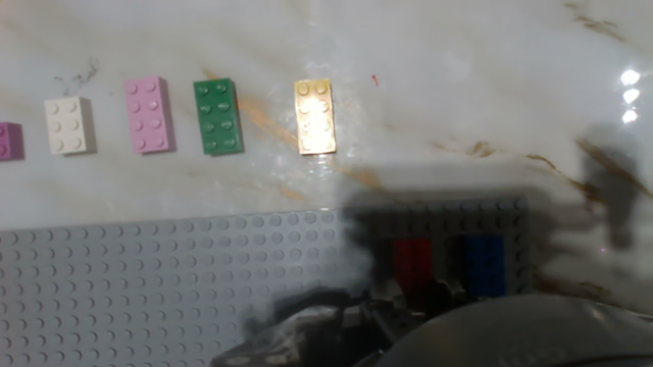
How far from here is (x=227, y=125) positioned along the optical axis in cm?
20.3

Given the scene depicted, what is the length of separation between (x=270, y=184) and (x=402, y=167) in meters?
0.061

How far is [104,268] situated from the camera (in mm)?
212

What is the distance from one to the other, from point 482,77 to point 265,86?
9.9 cm

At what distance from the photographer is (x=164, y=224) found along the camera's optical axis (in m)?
0.211

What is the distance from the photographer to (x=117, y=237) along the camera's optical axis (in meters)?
0.211

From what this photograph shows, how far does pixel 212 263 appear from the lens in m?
0.212

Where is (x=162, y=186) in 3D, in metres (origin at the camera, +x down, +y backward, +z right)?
(0.000, -0.213, -0.079)

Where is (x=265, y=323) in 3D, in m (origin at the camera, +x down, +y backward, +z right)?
(0.063, -0.213, -0.031)

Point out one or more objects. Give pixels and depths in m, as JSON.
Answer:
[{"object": "pink brick", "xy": [146, 113], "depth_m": 0.204}, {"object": "baseplate", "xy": [153, 296], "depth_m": 0.213}, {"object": "yellow brick", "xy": [315, 116], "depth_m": 0.205}, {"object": "green brick", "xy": [217, 115], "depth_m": 0.204}, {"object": "red brick", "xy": [412, 261], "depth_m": 0.207}, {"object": "white brick", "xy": [69, 124], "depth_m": 0.203}]

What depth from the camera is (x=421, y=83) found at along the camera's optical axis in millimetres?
212

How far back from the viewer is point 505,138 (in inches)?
8.39

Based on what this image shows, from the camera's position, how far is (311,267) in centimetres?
21.3

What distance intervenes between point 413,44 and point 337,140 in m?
0.056

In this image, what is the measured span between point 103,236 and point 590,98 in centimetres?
23.1
